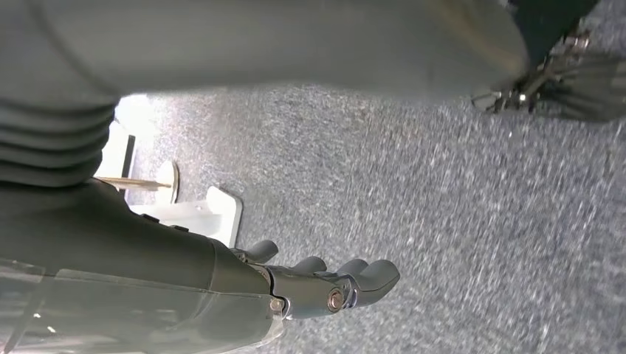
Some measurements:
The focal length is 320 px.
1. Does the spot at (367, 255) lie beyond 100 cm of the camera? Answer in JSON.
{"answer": false}
